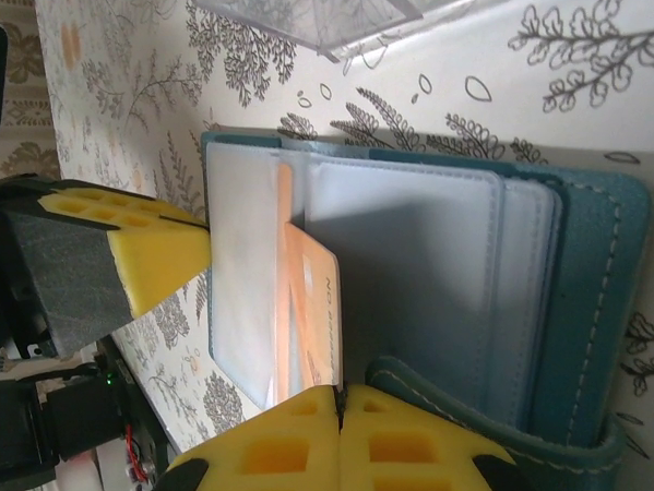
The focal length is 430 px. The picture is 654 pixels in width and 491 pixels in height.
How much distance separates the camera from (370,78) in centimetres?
10.4

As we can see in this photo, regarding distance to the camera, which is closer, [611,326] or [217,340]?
[611,326]

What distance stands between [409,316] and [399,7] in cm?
6.9

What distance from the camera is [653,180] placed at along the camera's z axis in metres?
0.063

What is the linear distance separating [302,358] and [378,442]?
0.051m

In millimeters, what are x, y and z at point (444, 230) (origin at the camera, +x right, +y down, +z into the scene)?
(24, -3, 86)

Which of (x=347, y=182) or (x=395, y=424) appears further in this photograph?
(x=347, y=182)

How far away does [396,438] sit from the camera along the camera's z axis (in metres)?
0.070

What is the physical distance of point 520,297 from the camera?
76 millimetres

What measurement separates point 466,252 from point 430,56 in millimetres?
43

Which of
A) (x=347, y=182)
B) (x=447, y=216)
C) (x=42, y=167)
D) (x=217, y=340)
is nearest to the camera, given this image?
(x=447, y=216)

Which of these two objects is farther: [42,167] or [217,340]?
[42,167]

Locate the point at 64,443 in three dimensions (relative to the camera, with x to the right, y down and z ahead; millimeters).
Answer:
(-224, 170, 365)

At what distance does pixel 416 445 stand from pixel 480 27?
0.253 feet

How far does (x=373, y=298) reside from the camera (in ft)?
0.341

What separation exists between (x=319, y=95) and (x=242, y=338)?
9.3 centimetres

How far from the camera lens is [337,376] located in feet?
0.297

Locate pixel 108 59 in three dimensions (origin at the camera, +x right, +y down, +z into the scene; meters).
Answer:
(-0.142, -0.121, 0.278)

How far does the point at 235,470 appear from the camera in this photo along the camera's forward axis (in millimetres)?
61

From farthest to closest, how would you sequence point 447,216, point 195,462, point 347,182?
point 347,182 → point 447,216 → point 195,462

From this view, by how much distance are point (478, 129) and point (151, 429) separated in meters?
0.362

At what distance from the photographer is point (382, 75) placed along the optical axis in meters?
0.101

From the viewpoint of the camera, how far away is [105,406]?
0.389 m
